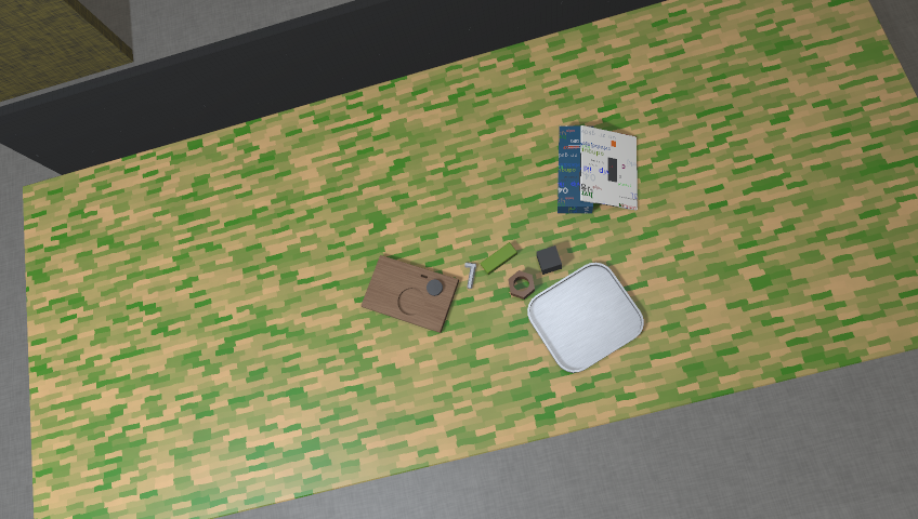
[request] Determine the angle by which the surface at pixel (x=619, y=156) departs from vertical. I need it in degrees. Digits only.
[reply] 64
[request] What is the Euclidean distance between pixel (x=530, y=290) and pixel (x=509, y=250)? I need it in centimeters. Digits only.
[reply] 7.6
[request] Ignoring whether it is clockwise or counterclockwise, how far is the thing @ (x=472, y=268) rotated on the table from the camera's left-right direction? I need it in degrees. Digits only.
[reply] 80
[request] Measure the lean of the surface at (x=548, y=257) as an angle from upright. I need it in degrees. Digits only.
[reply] 90
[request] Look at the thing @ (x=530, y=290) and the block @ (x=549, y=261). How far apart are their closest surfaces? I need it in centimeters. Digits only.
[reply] 1.7
